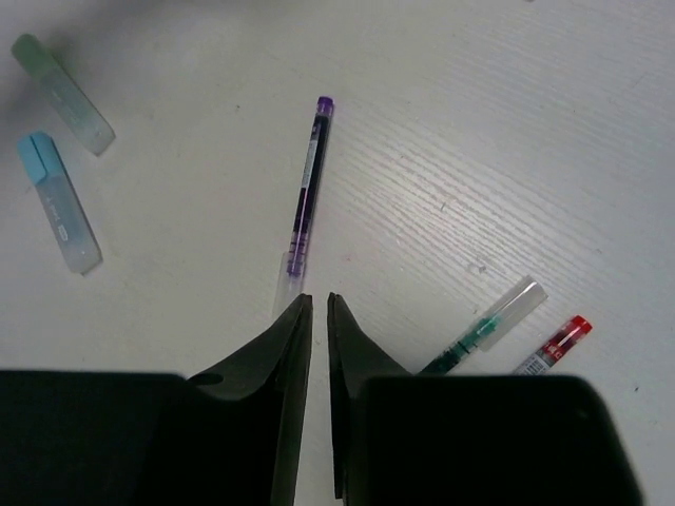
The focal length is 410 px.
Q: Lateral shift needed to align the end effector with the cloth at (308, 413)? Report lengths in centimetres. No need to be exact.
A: I can't spot any cloth.
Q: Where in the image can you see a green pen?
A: (480, 335)
